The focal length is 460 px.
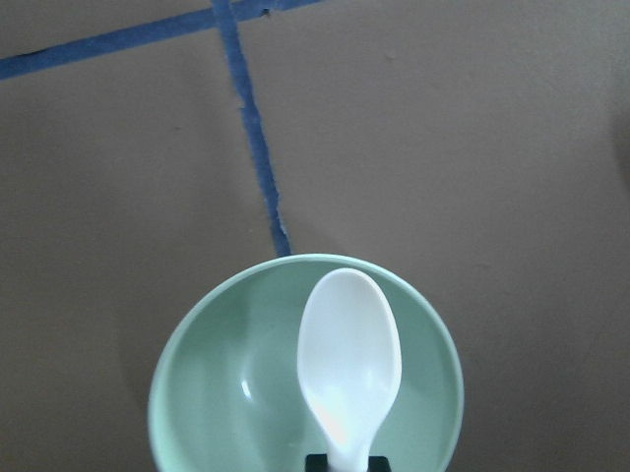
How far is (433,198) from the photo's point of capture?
0.252 m

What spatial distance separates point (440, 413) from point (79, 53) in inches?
9.70

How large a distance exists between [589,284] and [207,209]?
0.220 meters

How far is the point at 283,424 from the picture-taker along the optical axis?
239mm

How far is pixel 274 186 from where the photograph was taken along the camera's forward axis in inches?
9.54

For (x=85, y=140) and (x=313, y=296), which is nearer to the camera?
(x=313, y=296)

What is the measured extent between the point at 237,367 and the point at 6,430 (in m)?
0.127

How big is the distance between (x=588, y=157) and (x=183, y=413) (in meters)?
0.253

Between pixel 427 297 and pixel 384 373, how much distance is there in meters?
0.106

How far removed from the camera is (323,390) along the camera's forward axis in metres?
0.158

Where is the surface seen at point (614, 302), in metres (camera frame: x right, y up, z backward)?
(0.175, -0.037, -0.267)

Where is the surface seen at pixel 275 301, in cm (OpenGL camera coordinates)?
(-2.0, -3.2, -23.0)

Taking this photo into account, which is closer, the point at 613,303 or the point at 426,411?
the point at 426,411

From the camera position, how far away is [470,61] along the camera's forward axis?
0.812 ft

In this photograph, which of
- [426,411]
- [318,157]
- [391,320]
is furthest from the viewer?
[318,157]

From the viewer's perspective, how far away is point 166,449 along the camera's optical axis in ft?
0.636

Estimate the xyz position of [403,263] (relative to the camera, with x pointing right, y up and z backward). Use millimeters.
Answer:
(48, -13, -253)

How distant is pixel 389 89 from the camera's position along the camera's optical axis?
244mm

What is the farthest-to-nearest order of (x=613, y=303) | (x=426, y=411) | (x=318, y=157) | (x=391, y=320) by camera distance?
(x=613, y=303) > (x=318, y=157) > (x=426, y=411) > (x=391, y=320)

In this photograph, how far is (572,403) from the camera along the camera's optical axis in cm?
26.8

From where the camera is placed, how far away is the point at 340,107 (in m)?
0.242

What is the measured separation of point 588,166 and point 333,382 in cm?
20.1

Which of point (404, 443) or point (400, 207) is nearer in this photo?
point (404, 443)
